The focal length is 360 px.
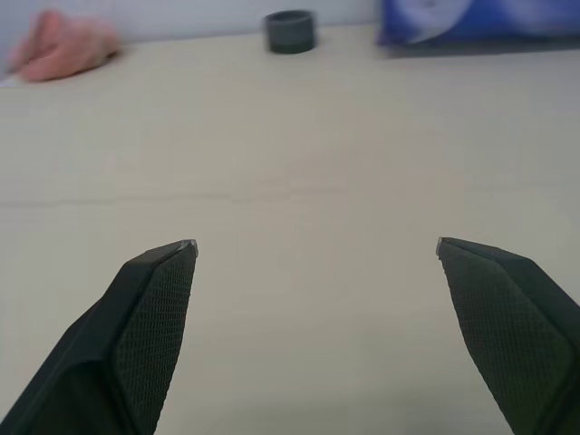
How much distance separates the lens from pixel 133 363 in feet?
0.206

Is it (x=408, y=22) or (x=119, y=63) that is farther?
(x=119, y=63)

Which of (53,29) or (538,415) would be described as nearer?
(538,415)

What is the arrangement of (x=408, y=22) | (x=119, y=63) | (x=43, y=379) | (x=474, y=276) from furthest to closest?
(x=119, y=63) → (x=408, y=22) → (x=474, y=276) → (x=43, y=379)

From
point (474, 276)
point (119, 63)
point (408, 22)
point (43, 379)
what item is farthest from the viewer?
point (119, 63)

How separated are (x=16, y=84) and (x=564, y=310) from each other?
590 millimetres

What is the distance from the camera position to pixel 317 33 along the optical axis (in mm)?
490

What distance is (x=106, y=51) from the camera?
47.8cm

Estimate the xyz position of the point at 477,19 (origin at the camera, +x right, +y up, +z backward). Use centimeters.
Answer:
(18.3, 19.6, -34.5)

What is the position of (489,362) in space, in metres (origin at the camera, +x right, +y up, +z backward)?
(0.044, -0.032, -0.078)

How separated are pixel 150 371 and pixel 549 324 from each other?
0.073 metres

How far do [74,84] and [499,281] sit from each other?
1.661 feet

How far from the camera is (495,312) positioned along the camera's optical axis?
7.5 centimetres

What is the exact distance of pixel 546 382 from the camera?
6.1 cm

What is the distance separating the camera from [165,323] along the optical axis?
0.253 ft

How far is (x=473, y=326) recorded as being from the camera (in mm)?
84

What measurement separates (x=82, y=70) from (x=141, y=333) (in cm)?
51.3

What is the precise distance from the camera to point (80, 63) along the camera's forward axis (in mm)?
453

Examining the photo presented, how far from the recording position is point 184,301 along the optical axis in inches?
3.64

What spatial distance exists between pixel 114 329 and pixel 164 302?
0.017 meters

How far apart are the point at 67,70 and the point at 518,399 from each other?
550mm

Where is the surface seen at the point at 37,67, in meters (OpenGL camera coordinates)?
(-0.317, 0.191, -0.442)
